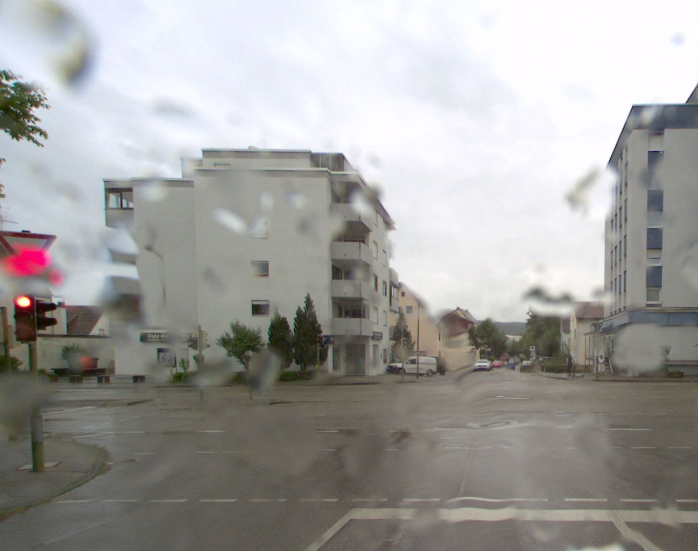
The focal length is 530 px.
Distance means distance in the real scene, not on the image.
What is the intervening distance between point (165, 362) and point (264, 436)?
1145 inches

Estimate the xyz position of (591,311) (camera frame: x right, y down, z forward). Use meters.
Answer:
(34.68, 4.30, 71.52)

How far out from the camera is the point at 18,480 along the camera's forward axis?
10.0 m

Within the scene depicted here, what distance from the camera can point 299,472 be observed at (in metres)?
9.13

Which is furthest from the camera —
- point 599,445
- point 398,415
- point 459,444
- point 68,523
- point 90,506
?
point 398,415

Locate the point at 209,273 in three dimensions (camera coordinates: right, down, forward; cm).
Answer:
(-922, 13, 4251)

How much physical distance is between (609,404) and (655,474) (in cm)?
1243

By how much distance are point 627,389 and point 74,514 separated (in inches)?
928

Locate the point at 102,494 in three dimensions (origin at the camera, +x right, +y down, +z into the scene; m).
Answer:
(-3.45, 3.19, 8.55)

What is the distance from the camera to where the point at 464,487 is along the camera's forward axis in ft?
23.5

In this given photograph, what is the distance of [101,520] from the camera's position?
6.84 m

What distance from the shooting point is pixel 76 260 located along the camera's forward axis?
11546 millimetres

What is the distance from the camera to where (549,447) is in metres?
10.3

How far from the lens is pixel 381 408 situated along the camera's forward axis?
20169 millimetres

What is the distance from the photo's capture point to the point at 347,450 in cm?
1163

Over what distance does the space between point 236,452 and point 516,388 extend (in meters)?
17.9

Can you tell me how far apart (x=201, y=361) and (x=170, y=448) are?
2646 cm

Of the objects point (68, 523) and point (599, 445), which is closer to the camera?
point (68, 523)

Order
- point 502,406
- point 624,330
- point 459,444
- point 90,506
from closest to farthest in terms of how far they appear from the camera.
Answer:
point 90,506 < point 459,444 < point 502,406 < point 624,330

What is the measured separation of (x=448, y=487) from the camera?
714 centimetres

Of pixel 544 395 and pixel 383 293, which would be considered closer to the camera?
pixel 544 395

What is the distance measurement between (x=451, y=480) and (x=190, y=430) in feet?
37.8

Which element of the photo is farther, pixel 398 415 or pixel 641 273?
pixel 641 273
